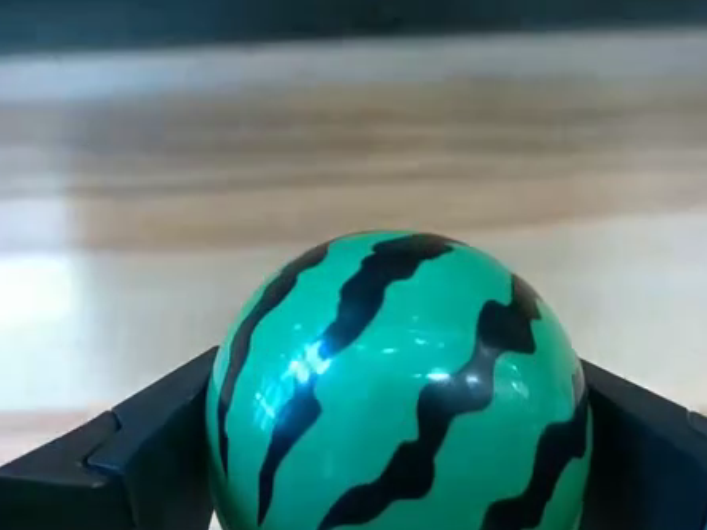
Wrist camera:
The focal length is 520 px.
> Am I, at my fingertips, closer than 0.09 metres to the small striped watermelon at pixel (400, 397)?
Yes.
